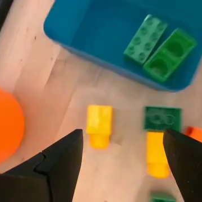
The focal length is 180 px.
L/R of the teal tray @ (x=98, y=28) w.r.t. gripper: left
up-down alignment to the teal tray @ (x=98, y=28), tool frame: up: 6.8 centimeters
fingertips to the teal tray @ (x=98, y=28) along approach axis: 20.5 centimeters
